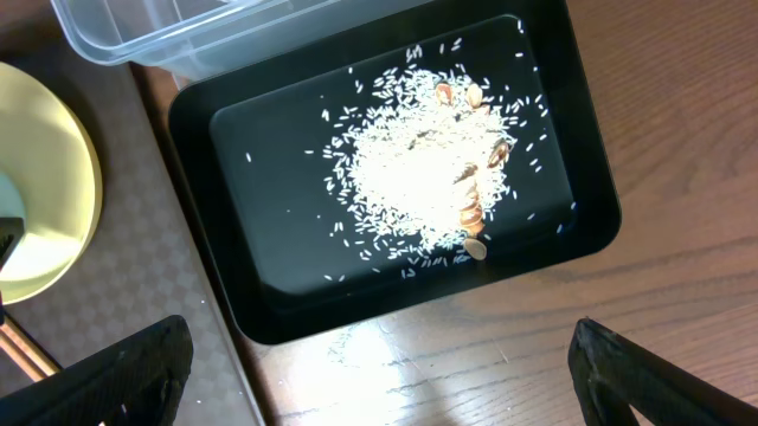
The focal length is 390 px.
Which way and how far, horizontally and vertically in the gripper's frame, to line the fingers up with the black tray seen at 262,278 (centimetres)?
Go 9.1 centimetres to the left and 10.4 centimetres down.
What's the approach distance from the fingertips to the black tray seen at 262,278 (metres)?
About 0.183 metres, forward only.
